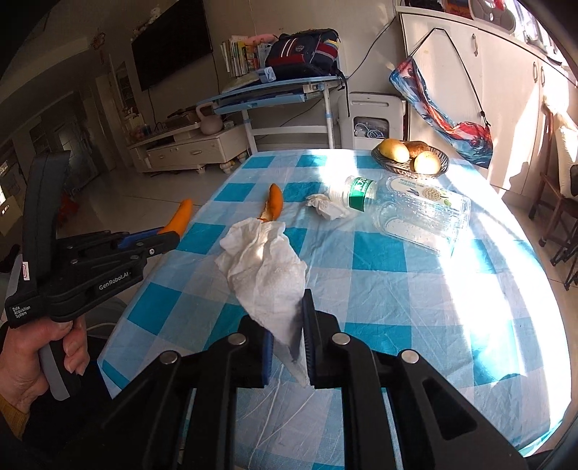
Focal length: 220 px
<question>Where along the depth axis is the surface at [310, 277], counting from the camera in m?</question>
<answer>It's roughly 0.20 meters from the lens.</answer>
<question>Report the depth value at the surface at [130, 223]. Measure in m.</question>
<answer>It's 1.30 meters away.</answer>
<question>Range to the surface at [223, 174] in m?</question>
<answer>Looks like 1.54 meters.</answer>
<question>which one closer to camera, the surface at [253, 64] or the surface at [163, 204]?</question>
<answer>Looks like the surface at [253, 64].</answer>
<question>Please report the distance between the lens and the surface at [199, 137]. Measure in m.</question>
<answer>Its depth is about 1.41 meters.</answer>
